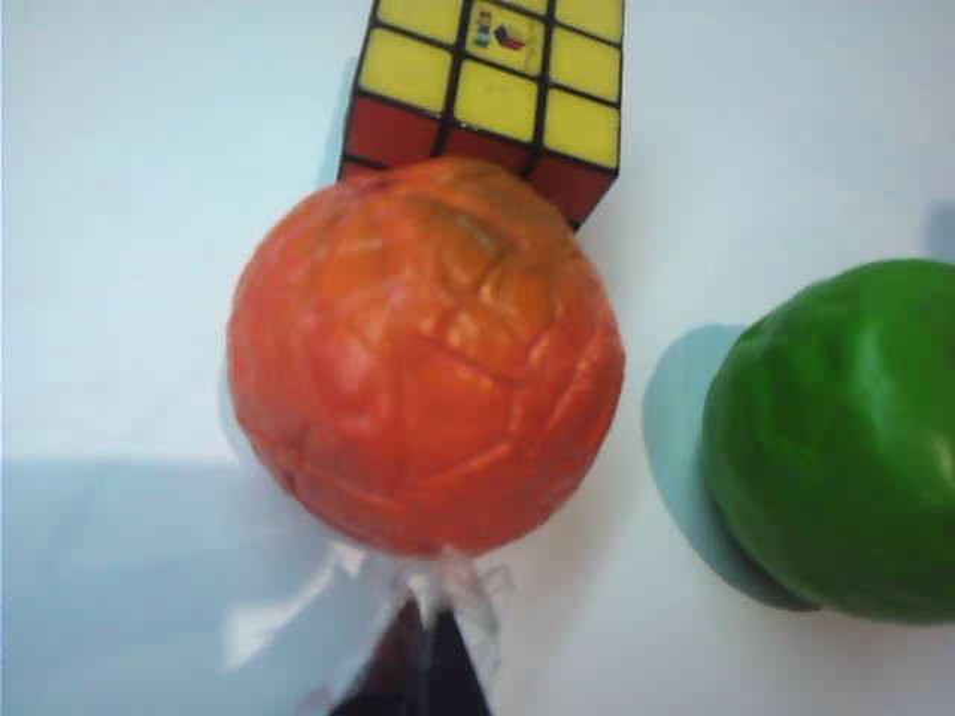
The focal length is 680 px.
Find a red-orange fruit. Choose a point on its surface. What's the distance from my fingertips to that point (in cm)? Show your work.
Where the fingertips would meet: pixel (423, 631), depth ≈ 9.5 cm
Red-orange fruit: pixel (426, 360), depth ≈ 9.8 cm
Forward = object depth - fingertip depth = 9.8 - 9.5 = 0.3 cm
Right of the fingertips ≈ 0.0 cm
Down from the fingertips ≈ -3.8 cm
Distance = √(forward² + right² + down²) = √(0.3² + 0.0² + (-3.8)²) = 3.8 cm
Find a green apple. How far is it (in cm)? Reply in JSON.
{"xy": [843, 439], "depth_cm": 13.1}
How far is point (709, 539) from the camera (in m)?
0.181
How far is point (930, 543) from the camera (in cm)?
12.6
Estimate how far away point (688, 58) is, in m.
0.258
